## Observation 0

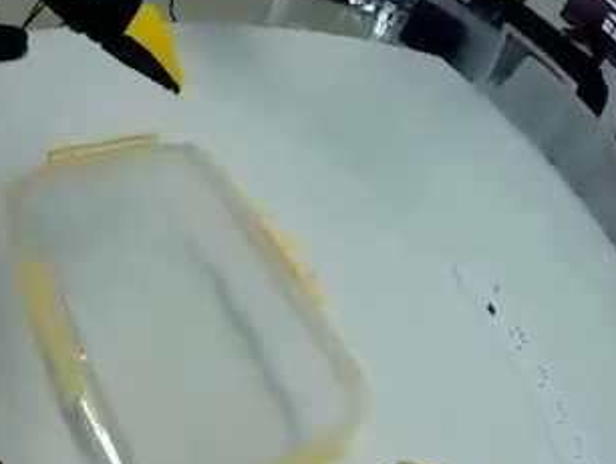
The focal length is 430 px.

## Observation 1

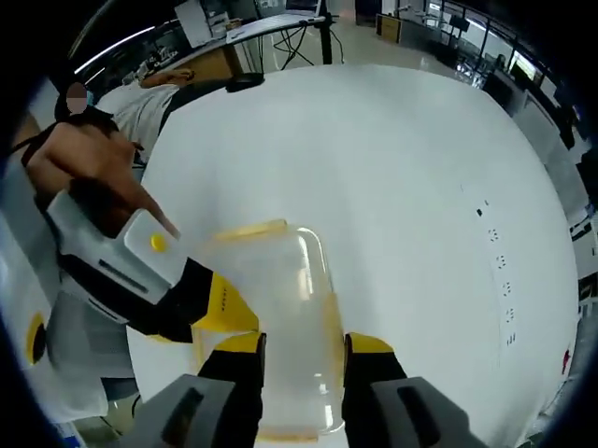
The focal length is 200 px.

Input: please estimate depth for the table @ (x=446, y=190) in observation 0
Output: 47.6 cm
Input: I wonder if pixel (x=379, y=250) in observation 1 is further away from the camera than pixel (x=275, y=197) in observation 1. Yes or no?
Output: no
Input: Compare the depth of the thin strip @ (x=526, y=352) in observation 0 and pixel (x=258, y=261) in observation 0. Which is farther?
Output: the thin strip @ (x=526, y=352) in observation 0
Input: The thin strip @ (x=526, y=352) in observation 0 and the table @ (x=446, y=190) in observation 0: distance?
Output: 20.0 cm
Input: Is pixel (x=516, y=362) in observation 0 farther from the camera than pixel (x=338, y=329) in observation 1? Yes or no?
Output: yes
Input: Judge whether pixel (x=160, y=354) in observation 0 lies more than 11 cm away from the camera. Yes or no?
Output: yes
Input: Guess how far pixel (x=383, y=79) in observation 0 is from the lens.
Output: 64.4 cm
